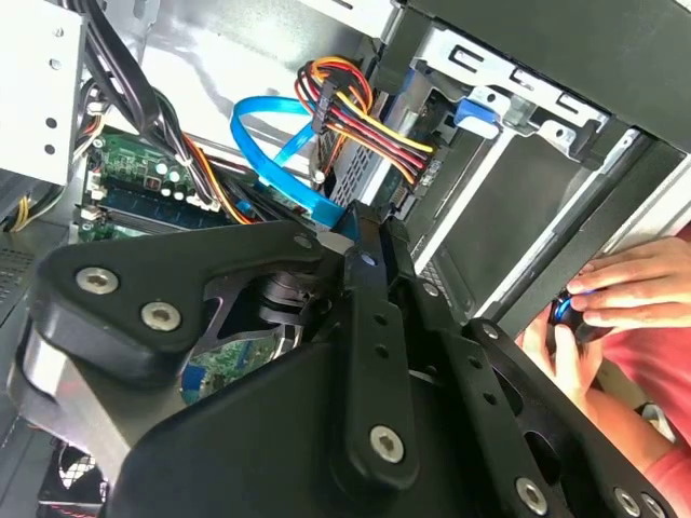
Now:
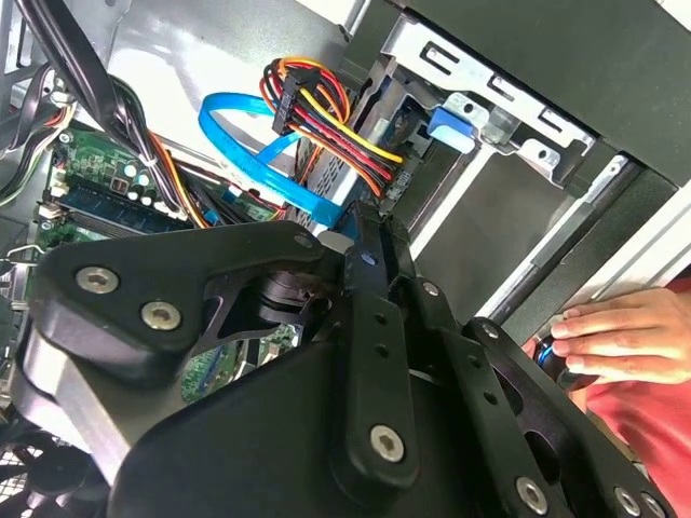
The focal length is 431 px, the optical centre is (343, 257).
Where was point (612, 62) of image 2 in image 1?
[623, 48]
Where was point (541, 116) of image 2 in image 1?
[558, 100]
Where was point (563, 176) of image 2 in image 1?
[578, 149]
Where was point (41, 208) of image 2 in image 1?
[83, 211]
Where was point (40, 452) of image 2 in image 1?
hidden
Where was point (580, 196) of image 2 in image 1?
[596, 169]
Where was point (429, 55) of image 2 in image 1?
[456, 57]
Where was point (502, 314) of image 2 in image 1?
[527, 279]
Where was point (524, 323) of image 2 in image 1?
[547, 286]
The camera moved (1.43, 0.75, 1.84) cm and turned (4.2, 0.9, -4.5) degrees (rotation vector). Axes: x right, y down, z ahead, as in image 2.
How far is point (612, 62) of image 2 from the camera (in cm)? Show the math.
In image 1: (623, 48)
Lens distortion: small
Without the rotation = (623, 48) rotated by (-4.2, -0.9, 4.5) degrees = (619, 109)
Parallax in y = 109 - 62 = 47 px
Pixels from centre = 109 - 257 = -148 px
Depth = (focal length * move down - pixels from centre * move ahead) / parallax = (431 * 0.75 - (-148) * 1.84) / 47 = (323.25 - (-272.32)) / 47 = 595.57 / 47 = 12.7 cm
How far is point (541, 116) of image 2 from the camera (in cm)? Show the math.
In image 1: (558, 100)
Lens distortion: small
Without the rotation = (558, 100) rotated by (-4.2, -0.9, 4.5) degrees = (555, 152)
Parallax in y = 152 - 116 = 36 px
Pixels from centre = 152 - 257 = -105 px
Depth = (focal length * move down - pixels from centre * move ahead) / parallax = (431 * 0.75 - (-105) * 1.84) / 36 = (323.25 - (-193.2)) / 36 = 516.45 / 36 = 14.3 cm
